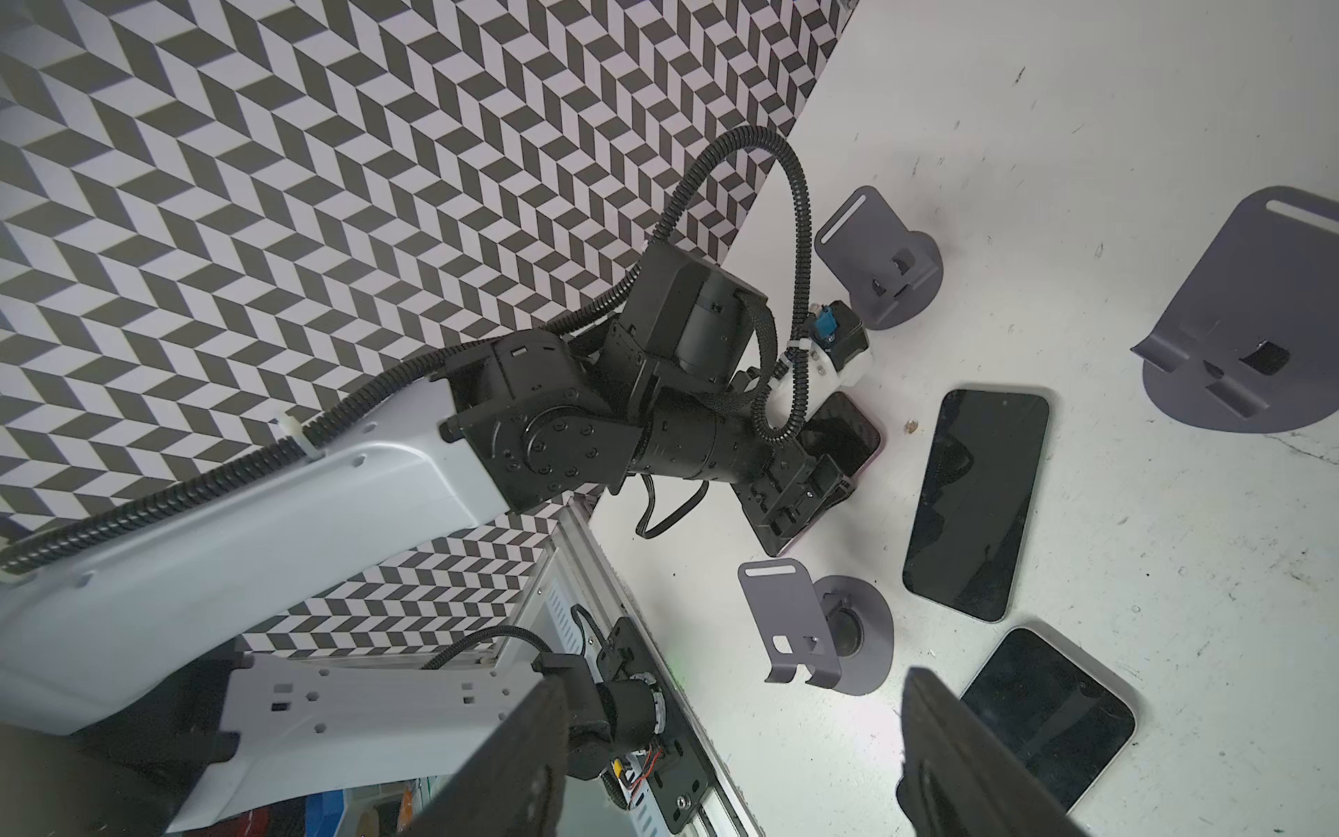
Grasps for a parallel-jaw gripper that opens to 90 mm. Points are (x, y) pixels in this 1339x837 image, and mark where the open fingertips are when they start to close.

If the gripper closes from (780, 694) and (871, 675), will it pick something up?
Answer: Yes

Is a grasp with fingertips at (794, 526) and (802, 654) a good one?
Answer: No

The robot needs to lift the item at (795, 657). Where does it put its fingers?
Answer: [[746, 612], [851, 605]]

